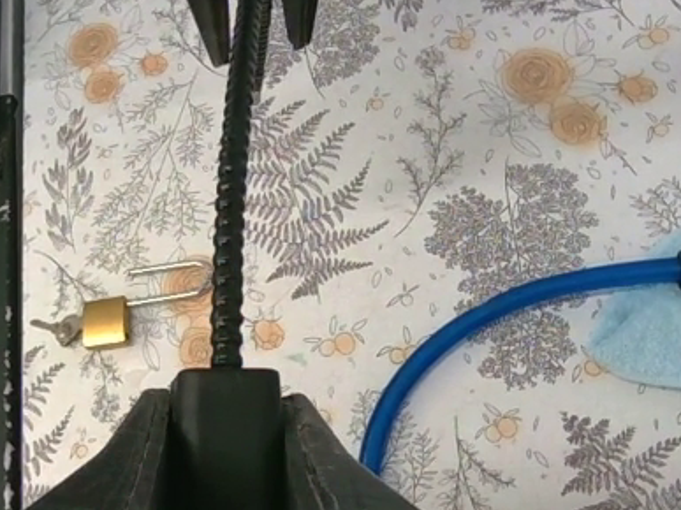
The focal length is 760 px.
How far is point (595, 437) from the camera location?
0.386 metres

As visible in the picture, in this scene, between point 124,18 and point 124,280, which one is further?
point 124,18

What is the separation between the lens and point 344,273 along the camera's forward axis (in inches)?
17.36

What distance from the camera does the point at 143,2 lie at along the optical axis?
554 millimetres

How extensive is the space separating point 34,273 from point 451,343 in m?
0.263

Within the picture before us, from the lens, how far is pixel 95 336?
1.411 feet

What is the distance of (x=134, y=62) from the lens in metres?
0.531

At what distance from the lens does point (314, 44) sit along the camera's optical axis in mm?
514

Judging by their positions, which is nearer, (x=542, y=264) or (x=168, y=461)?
(x=168, y=461)

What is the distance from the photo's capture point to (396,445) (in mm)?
396

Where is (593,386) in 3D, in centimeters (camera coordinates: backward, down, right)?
(-39.7, 6.6, 12.5)

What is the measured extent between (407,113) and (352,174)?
5.2cm

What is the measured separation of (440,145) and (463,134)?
1.5 cm

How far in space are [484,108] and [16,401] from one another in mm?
331

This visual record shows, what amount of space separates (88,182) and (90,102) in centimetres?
6.4

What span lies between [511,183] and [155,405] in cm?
35.3

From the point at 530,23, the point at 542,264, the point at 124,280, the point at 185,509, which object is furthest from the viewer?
the point at 530,23

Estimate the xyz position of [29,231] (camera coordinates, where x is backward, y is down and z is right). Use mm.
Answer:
(-483, -16, -206)

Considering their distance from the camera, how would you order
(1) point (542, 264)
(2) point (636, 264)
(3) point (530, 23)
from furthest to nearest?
(3) point (530, 23) > (1) point (542, 264) > (2) point (636, 264)

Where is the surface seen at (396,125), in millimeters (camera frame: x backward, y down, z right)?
(-478, -77, 32)

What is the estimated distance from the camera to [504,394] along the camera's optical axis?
0.400 metres

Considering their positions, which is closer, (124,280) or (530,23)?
(124,280)

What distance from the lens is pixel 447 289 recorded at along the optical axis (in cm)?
42.9
